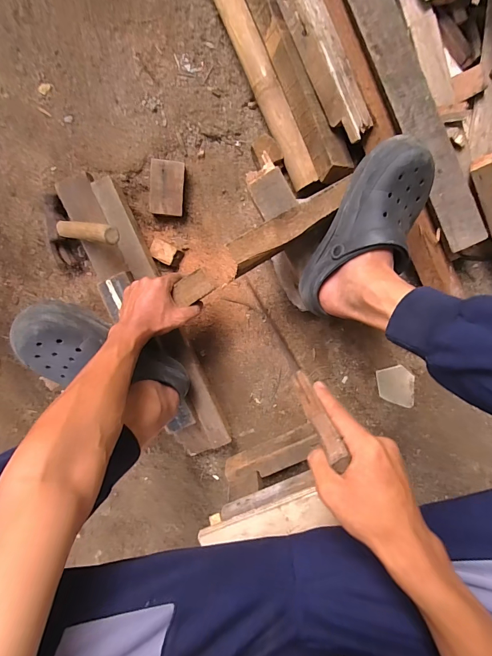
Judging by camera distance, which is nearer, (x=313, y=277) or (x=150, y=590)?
(x=150, y=590)

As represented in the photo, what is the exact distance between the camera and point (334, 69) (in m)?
0.557

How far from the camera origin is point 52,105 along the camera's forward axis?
64.2 centimetres

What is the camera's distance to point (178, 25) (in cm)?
63.2

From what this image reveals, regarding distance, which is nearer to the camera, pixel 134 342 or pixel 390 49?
pixel 134 342

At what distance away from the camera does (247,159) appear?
0.669m

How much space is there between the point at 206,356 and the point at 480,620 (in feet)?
1.785

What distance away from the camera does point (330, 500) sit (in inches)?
11.84

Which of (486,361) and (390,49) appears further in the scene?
(390,49)

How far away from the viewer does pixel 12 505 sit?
0.266 m

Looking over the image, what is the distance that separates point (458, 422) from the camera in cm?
75.5

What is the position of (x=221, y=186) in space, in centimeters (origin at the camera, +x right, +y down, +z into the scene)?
(-4.7, -27.6, 68.2)

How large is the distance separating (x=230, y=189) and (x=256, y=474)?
553 millimetres

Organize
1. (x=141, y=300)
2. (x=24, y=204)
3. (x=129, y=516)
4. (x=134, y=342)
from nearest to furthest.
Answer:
(x=134, y=342) < (x=141, y=300) < (x=24, y=204) < (x=129, y=516)

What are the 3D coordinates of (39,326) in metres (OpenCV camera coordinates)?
(-0.270, -0.002, 0.458)

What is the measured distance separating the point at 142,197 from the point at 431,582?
708mm

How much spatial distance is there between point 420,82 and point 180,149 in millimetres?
432

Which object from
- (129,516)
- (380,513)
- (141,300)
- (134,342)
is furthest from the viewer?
(129,516)

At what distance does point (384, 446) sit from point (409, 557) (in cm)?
8.2

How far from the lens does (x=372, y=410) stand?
2.483ft

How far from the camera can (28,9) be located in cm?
61.4

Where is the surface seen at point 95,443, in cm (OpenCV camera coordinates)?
(-14.5, 11.1, 33.7)

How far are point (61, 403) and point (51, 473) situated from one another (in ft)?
0.257
